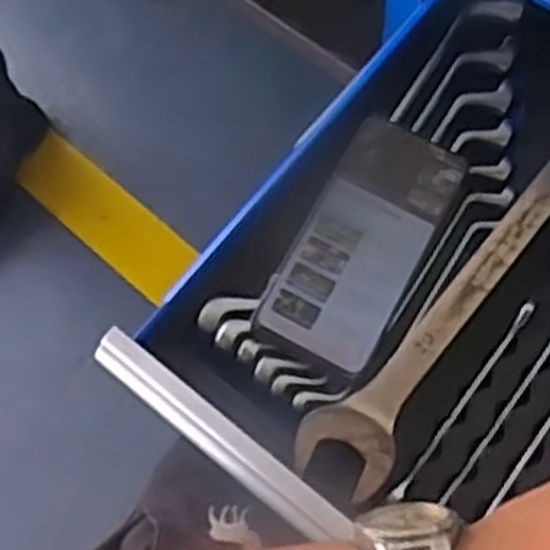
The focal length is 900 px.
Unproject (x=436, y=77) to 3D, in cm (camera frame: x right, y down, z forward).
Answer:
(10.8, -13.3, 59.7)

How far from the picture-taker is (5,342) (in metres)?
1.413

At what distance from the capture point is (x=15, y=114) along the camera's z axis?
4.568ft

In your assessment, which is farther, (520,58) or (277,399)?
(520,58)

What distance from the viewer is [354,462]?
520 mm

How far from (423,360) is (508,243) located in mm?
91

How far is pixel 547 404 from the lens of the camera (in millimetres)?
534

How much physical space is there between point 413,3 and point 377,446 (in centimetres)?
30.5

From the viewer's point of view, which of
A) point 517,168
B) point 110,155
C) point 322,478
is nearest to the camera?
point 322,478

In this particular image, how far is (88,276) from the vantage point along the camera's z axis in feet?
4.669

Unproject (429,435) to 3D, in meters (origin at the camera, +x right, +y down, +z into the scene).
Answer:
(0.091, 0.094, 0.531)

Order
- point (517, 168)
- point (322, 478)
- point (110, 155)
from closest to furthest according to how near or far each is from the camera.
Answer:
point (322, 478) < point (517, 168) < point (110, 155)

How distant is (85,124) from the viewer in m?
1.544

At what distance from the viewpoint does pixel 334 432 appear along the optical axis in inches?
20.57

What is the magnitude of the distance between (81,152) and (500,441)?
3.671 feet

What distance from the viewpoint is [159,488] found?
22.44 inches

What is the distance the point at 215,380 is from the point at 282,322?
0.173 feet

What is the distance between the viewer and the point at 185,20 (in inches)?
61.16

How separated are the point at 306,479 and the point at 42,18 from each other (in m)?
1.287

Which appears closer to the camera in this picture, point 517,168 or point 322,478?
point 322,478

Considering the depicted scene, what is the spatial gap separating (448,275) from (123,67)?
111.6 centimetres

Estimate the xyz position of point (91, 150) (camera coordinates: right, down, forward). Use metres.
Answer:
(-0.315, -0.213, 1.544)
